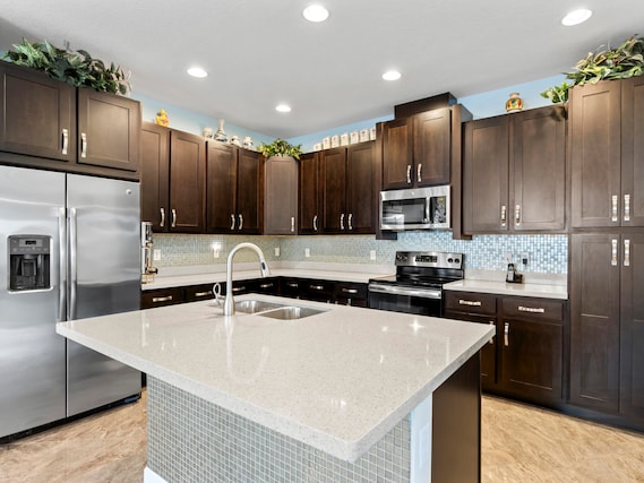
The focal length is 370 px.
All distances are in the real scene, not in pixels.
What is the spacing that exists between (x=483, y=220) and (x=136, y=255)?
2913 millimetres

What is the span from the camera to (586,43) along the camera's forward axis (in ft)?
8.49

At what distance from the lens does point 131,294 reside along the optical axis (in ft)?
9.64

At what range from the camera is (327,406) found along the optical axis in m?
0.82

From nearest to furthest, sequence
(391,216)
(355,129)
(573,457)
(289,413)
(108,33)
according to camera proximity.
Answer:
(289,413) → (573,457) → (108,33) → (391,216) → (355,129)

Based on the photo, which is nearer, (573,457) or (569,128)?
(573,457)

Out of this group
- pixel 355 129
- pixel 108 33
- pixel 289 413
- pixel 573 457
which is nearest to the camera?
pixel 289 413

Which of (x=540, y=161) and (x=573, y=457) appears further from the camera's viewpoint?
(x=540, y=161)

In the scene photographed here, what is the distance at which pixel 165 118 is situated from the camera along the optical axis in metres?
3.68

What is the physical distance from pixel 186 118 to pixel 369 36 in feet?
7.89

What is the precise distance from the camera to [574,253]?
8.48 feet

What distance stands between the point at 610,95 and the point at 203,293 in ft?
12.0

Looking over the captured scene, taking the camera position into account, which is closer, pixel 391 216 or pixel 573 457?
pixel 573 457

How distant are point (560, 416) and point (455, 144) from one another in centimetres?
233

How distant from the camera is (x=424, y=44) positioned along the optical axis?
2.65 m

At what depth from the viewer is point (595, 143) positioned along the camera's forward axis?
2.51 m

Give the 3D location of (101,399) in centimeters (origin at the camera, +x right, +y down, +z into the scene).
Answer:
(-164, 118, 279)

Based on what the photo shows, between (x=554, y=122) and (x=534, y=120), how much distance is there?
143 millimetres

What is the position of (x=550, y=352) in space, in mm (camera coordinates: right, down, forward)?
(1708, 828, 2680)

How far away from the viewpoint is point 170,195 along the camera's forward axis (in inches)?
143

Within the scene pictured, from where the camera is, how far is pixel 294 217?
15.1 feet

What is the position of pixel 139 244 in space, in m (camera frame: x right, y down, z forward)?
(-1.44, 0.03, 2.97)

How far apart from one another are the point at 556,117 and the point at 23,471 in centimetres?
422
